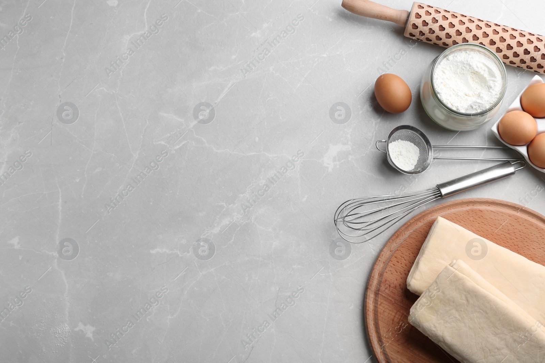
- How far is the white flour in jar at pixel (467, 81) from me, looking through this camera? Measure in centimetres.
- 61.0 cm
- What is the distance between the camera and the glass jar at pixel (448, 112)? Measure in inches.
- 23.8 in
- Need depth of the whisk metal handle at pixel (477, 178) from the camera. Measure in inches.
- 24.8 in
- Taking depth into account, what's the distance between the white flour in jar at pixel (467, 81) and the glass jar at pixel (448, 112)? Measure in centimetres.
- 4.9 cm
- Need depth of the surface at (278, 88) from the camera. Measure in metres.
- 0.678 m
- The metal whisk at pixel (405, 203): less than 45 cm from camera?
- No
